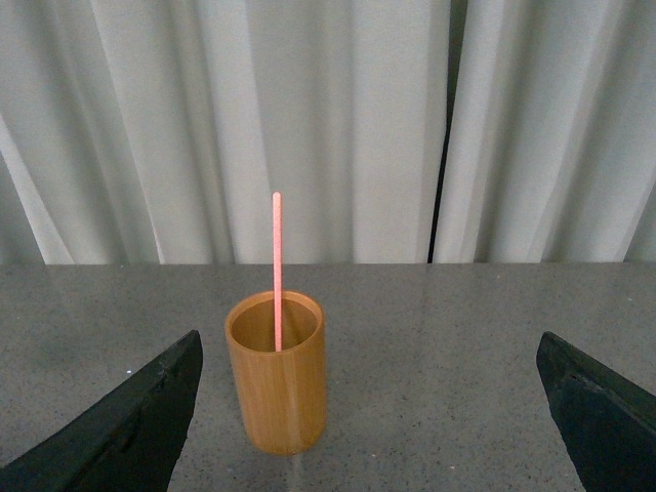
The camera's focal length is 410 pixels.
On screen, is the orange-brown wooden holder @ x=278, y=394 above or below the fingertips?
below
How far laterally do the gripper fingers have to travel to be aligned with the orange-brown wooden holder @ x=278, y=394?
left by 4.8 centimeters
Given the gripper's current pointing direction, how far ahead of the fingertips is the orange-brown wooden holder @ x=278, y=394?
about 14.6 centimeters
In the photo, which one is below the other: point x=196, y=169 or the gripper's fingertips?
the gripper's fingertips
